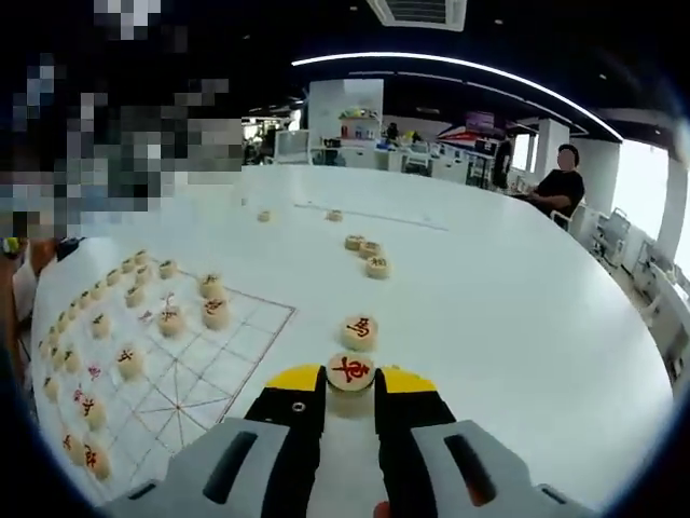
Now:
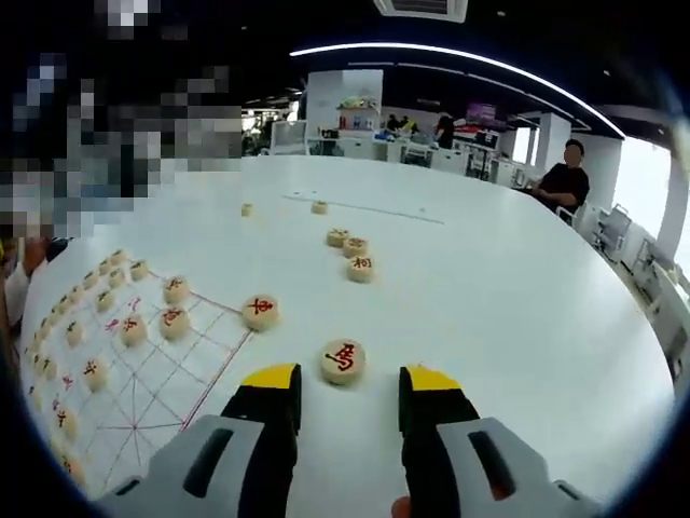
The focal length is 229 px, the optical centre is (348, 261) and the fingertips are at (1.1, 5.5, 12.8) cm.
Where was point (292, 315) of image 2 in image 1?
[323, 305]
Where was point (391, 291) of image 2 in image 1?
[405, 286]
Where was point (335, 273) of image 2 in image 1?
[355, 271]
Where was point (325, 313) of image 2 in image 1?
[350, 303]
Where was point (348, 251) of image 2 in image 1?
[365, 253]
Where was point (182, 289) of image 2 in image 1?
[218, 285]
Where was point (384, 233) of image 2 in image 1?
[395, 238]
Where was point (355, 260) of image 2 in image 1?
[372, 260]
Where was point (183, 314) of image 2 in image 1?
[225, 305]
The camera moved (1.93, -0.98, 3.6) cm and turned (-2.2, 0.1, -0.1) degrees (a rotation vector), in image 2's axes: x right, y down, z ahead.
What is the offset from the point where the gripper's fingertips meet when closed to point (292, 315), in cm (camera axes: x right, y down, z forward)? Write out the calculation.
Same point in image 1: (323, 305)
Lens distortion: small
Corrected for the turn = (323, 305) rotated by (2.2, -0.1, 0.1) degrees = (323, 296)
Parallax in x = 323 - 292 = 31 px
Pixels from centre = 323 - 348 = -25 px
Depth = (focal length · move right - pixels from centre · move ahead) / parallax = (229 · 1.93 - (-25) · 3.6) / 31 = (441.97 - (-90)) / 31 = 531.97 / 31 = 17.2 cm
Right of the camera ≈ -4.4 cm
Down from the camera ≈ 4.2 cm
From the fingertips = (right, down, depth) - fingertips = (-4.4, 4.2, 17.2) - (1.1, 5.5, 12.8) = (-5.5, -1.3, 4.4) cm
Would closing now pinch that exact spot? no
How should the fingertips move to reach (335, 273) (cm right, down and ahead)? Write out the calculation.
Same point in image 1: (355, 271)
Lens distortion: small
Corrected for the turn = (355, 271) rotated by (2.2, -0.1, 0.1) degrees = (355, 262)
Parallax in x = 355 - 335 = 20 px
Pixels from centre = 355 - 348 = 7 px
Depth = (focal length · move right - pixels from centre · move ahead) / parallax = (229 · 1.93 - 7 · 3.6) / 20 = (441.97 - 25.2) / 20 = 416.77 / 20 = 20.8 cm
Right of the camera = (x - centre x) · depth / focal length = (335 - 348) · 20.8 / 229 = -1.2 cm
Down from the camera = (y - centre y) · depth / focal length = (273 - 261) · 20.8 / 229 = 1.1 cm
From the fingertips = (right, down, depth) - fingertips = (-1.2, 1.1, 20.8) - (1.1, 5.5, 12.8) = (-2.3, -4.4, 8.0) cm
Would closing now pinch that exact spot? no
